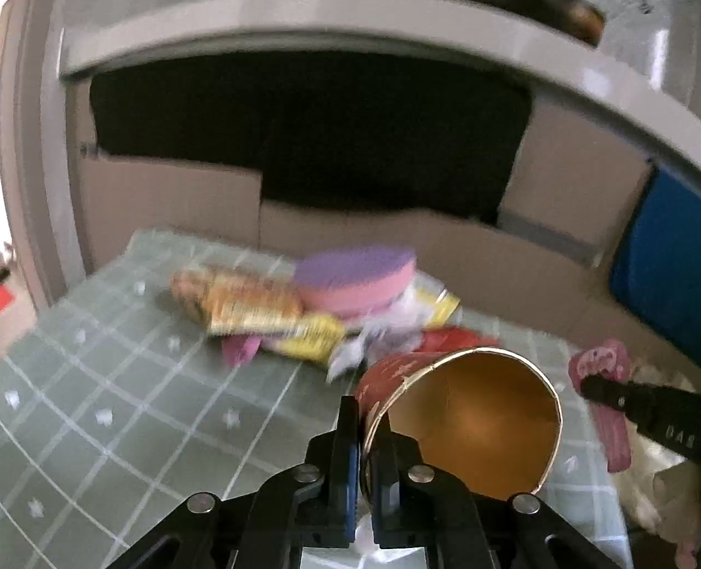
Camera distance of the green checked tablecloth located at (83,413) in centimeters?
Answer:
18.9 cm
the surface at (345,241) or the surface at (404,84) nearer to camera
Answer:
the surface at (404,84)
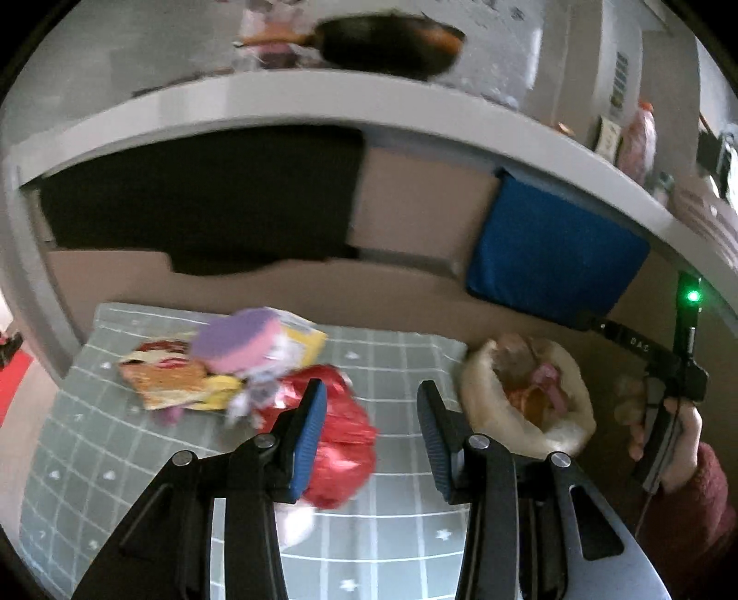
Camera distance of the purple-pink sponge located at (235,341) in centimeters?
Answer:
28.5 cm
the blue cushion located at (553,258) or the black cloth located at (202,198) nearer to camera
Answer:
the black cloth
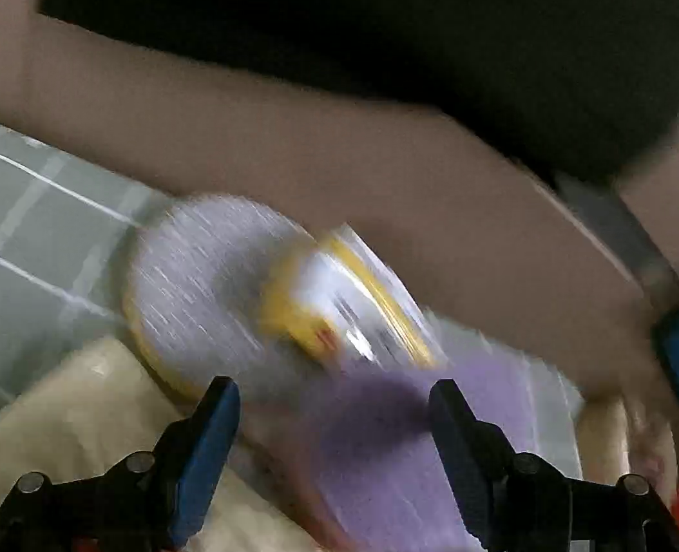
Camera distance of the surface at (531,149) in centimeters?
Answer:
15.1 cm
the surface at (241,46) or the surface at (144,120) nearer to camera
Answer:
the surface at (241,46)
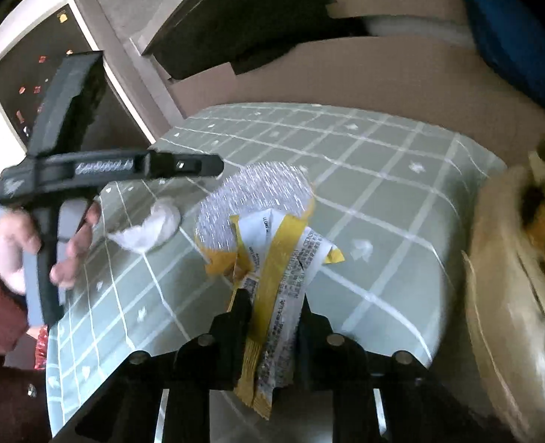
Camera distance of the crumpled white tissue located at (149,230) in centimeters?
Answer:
18.9 cm
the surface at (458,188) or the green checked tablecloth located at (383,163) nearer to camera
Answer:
the surface at (458,188)
